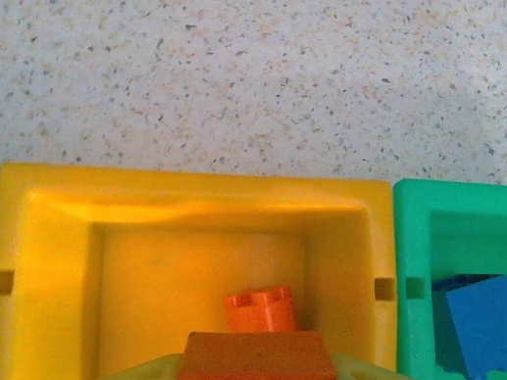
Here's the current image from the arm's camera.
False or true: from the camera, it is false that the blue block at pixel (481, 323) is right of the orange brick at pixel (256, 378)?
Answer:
false
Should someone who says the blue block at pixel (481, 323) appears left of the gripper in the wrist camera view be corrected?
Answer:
yes
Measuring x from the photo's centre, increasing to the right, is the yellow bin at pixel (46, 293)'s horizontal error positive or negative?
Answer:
negative
